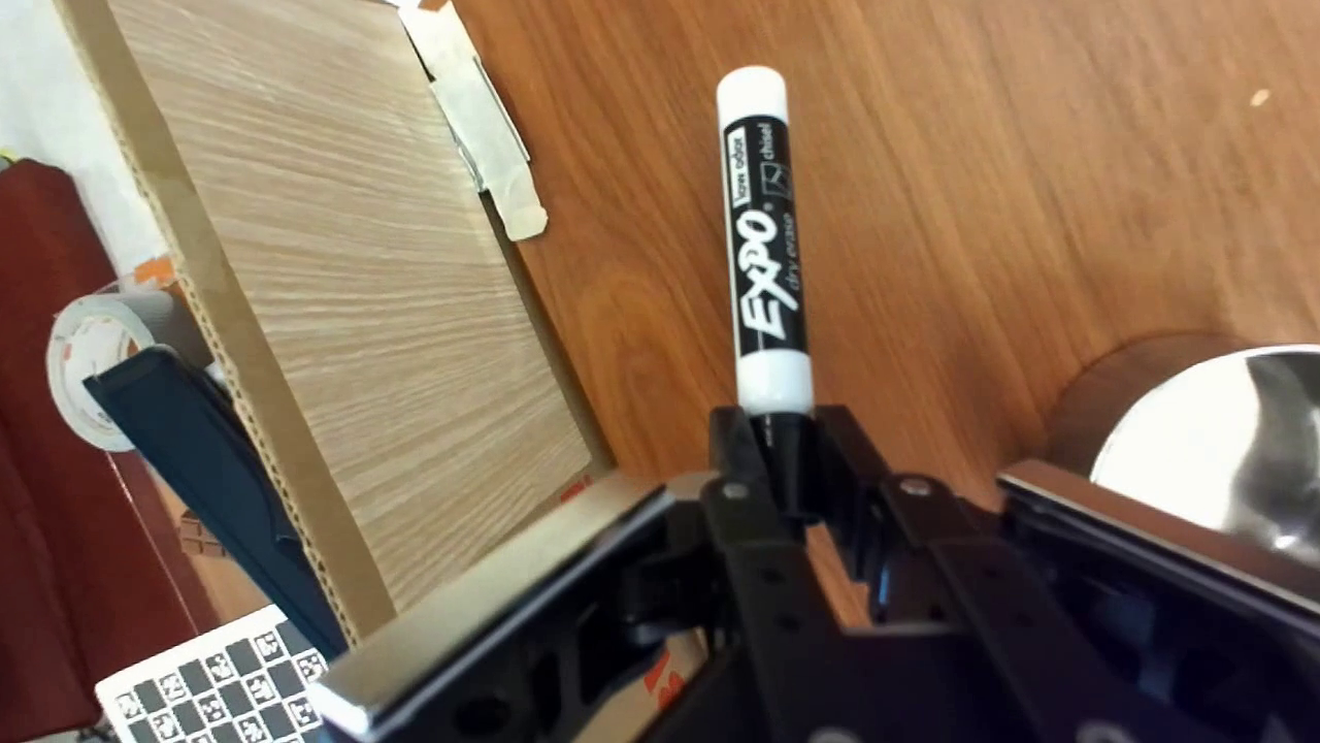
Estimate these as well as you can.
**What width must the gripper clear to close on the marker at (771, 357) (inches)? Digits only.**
0.7

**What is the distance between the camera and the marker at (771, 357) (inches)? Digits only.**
6.8

